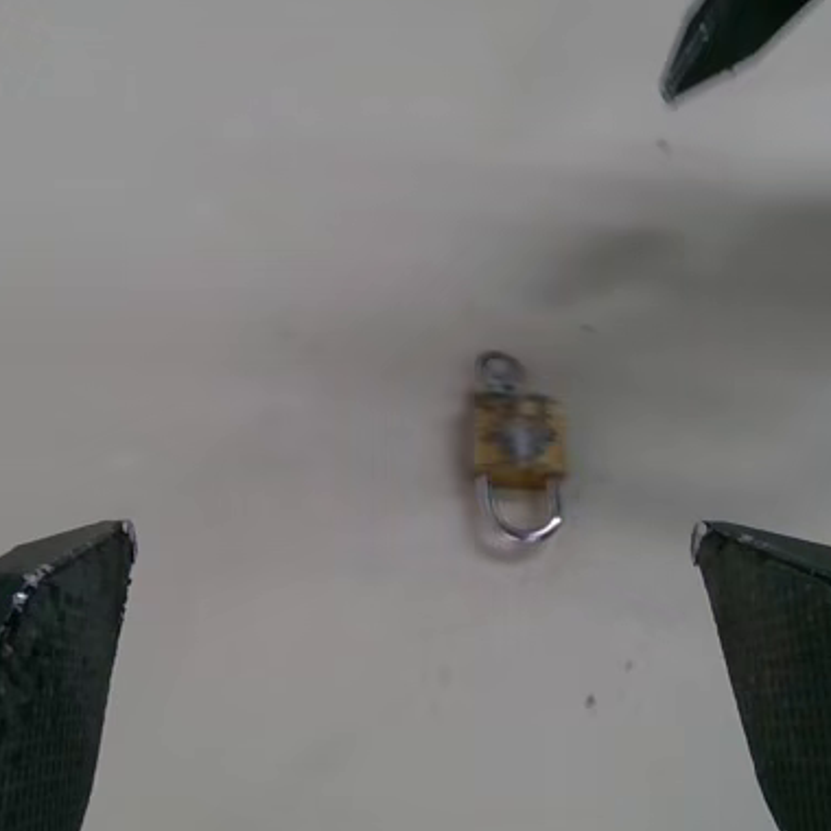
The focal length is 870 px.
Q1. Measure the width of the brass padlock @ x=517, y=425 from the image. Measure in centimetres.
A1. about 2.2 centimetres

